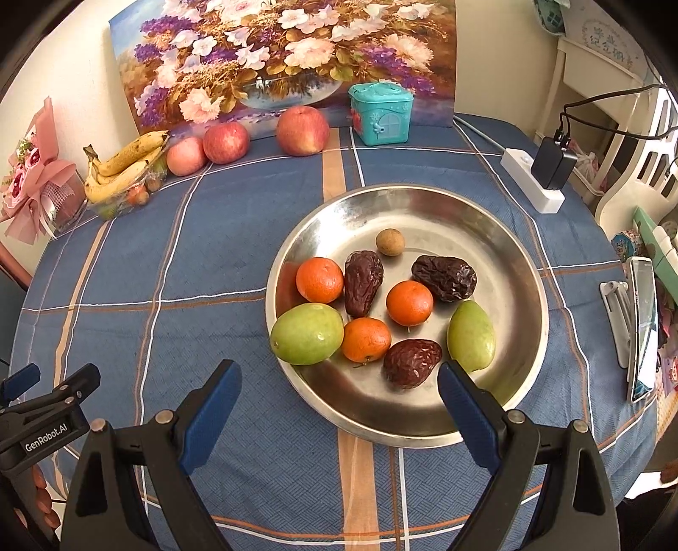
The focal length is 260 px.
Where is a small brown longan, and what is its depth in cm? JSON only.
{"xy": [389, 240], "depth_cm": 22.8}
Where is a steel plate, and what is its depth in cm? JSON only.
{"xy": [441, 222], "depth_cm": 24.7}
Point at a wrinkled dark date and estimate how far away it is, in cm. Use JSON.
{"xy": [410, 360], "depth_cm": 16.6}
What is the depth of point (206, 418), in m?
0.07
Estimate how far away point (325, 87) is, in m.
0.33
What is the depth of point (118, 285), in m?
0.26
